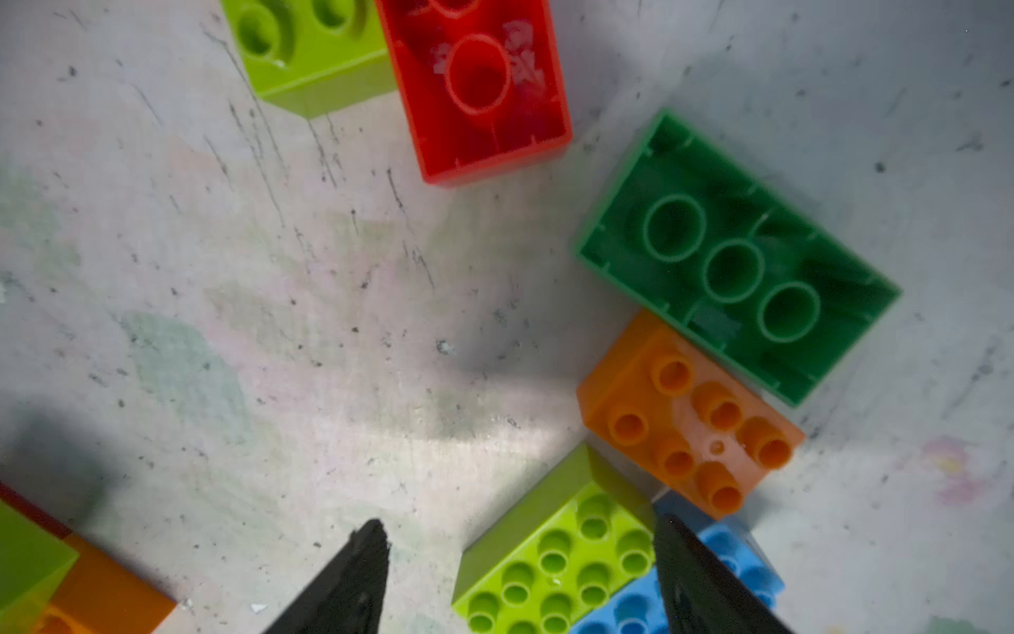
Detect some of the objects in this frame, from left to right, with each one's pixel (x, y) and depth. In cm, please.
lime green toy brick: [309, 59]; 7.6 cm
lime green toy brick: [584, 532]; 10.3 cm
orange toy brick: [654, 397]; 9.1 cm
dark green toy brick: [696, 239]; 7.7 cm
blue toy brick: [730, 540]; 10.3 cm

